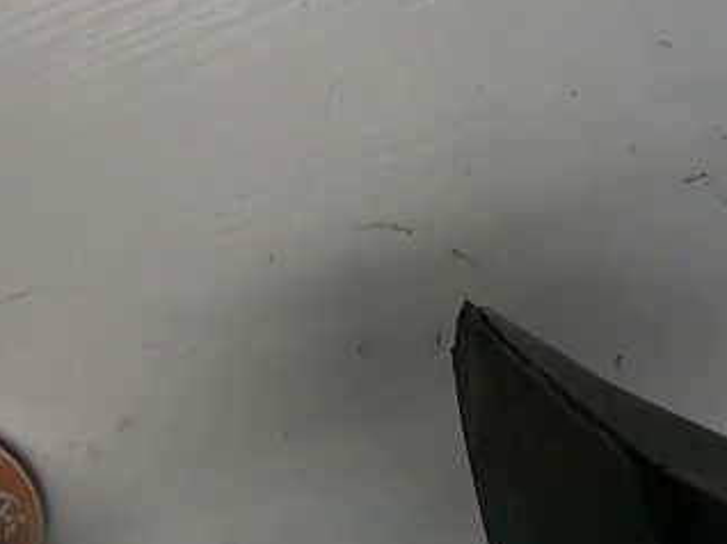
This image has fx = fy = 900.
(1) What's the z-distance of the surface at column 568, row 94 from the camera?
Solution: Estimated at 24.8cm.
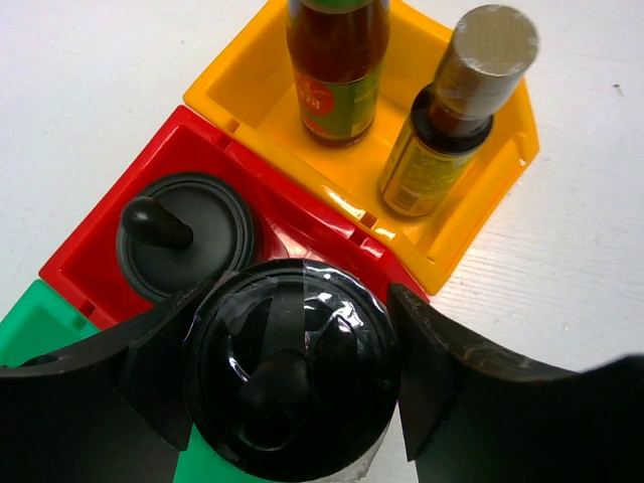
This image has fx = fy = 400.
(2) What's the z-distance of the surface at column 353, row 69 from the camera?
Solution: Estimated at 19.6cm.
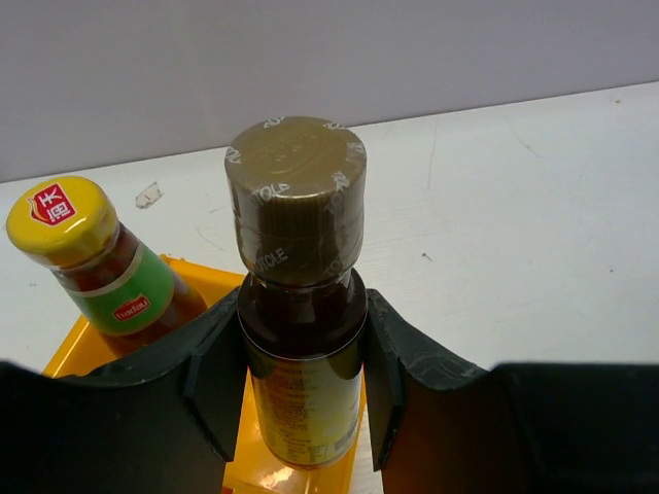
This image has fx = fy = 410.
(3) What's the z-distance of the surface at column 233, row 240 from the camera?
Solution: Estimated at 36.0cm.
